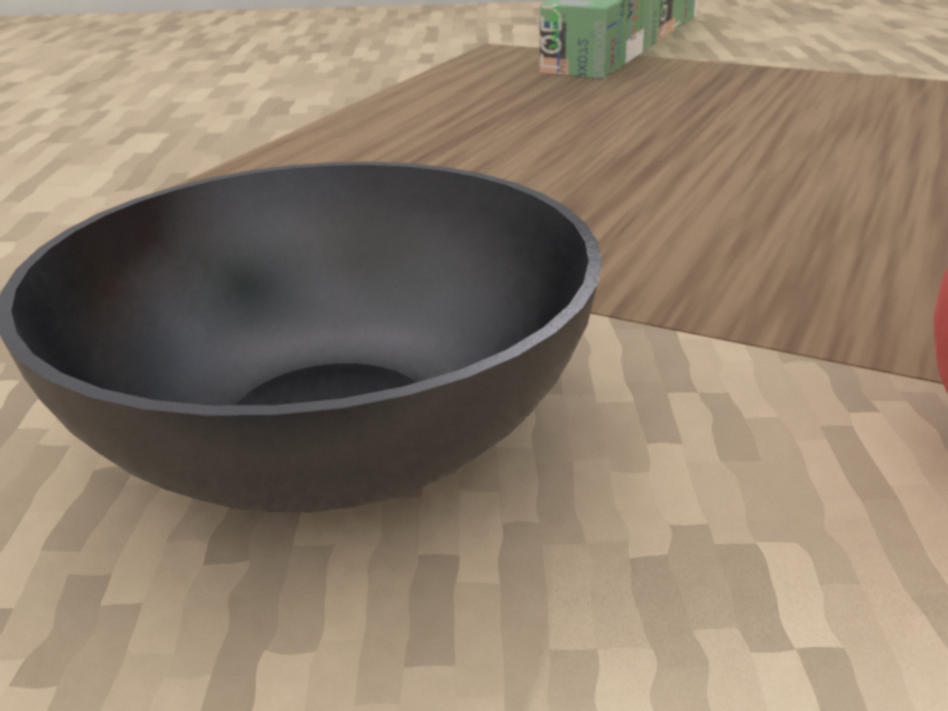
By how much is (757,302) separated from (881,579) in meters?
0.123

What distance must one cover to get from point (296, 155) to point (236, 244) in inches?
7.02

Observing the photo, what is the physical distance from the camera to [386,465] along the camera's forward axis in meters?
0.177

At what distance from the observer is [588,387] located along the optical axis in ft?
0.847

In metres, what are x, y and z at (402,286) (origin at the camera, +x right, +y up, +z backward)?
(-0.021, 0.020, -0.277)

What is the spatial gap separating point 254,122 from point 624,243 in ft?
0.790

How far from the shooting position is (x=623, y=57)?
572mm

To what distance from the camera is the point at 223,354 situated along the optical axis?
262mm

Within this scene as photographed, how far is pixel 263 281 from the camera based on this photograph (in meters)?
0.275

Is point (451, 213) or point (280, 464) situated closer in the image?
point (280, 464)

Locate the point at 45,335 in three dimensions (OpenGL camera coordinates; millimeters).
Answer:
(-98, 5, -216)

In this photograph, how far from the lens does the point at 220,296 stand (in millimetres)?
269

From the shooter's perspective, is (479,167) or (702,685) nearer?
(702,685)

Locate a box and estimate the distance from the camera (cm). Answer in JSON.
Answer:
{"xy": [604, 33], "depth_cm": 53.5}

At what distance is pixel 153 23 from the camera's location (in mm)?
743

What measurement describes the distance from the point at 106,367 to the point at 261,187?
7.2cm

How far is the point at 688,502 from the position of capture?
0.704ft
